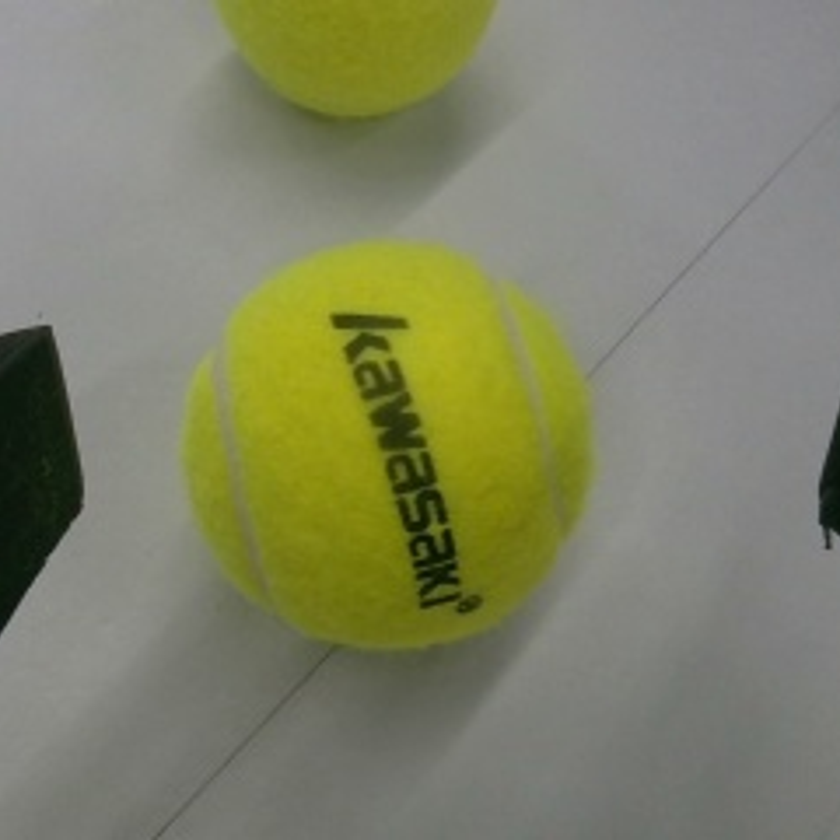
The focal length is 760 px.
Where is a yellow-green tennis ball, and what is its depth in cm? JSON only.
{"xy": [390, 442], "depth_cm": 9.7}
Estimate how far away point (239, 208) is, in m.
0.18
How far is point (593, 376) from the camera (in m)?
0.17
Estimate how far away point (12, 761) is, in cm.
13.2
